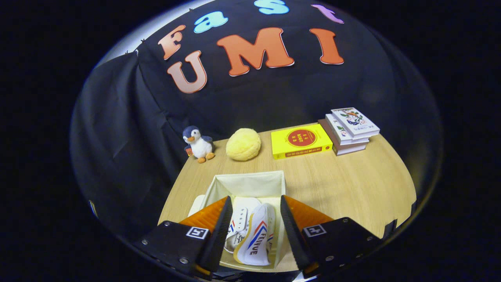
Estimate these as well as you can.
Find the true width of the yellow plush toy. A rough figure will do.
149 mm
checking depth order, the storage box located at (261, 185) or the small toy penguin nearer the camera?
the storage box
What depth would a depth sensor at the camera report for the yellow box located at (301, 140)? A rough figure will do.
539 mm
